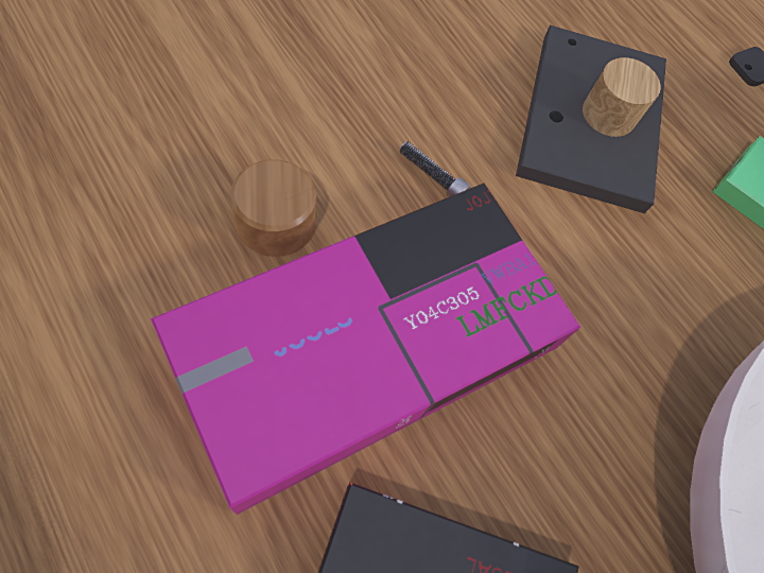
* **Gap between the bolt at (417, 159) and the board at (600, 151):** 2.4 centimeters
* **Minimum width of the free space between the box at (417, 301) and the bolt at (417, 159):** 0.5 centimeters
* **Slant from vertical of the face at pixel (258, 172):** 90°
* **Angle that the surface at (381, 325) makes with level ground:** 0°
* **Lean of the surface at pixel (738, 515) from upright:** 90°
